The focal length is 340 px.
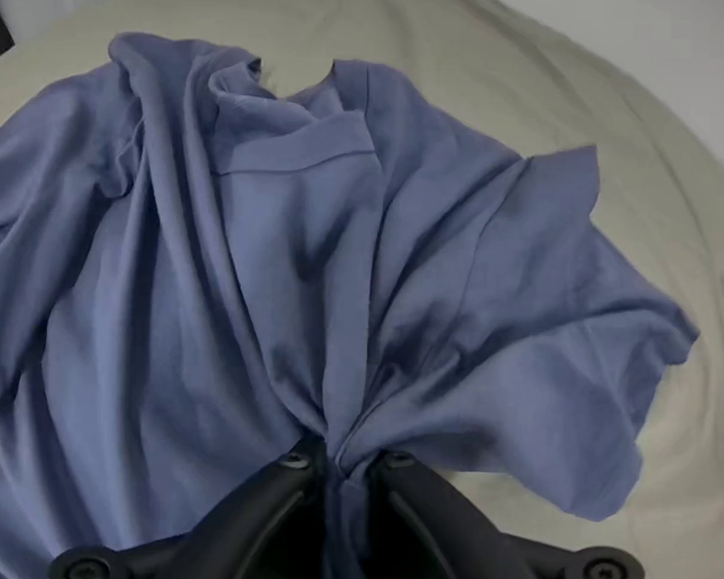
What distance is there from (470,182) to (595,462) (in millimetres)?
148

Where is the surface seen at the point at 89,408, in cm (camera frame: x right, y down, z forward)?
(-12.2, 5.4, 11.5)

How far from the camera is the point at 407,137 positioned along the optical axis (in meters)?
0.16

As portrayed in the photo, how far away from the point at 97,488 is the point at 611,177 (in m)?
0.40

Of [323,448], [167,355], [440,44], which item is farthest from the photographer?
[440,44]

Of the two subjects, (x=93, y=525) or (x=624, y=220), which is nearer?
(x=93, y=525)

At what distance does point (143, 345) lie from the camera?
126mm

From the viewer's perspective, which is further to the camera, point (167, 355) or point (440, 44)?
point (440, 44)

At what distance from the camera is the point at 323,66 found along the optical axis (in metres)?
0.20

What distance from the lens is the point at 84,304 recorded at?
131mm

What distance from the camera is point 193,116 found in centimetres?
14.4

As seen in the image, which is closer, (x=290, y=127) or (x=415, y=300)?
(x=415, y=300)

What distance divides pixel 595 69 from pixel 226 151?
665 mm

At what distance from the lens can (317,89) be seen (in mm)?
175

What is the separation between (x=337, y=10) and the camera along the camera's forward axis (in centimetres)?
26.0

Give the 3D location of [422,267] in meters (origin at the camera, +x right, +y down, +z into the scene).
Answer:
(0.025, -0.009, 0.136)

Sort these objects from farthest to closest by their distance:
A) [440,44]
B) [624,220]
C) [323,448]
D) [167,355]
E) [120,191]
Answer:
[440,44] → [624,220] → [120,191] → [167,355] → [323,448]

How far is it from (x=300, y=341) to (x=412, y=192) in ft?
0.27

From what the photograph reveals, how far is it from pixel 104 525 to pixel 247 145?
0.647ft

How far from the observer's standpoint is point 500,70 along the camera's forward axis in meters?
0.27

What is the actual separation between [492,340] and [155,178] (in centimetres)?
16.3

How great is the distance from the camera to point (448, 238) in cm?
14.4

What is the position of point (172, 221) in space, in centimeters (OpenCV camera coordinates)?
(-7.9, -2.9, 12.7)
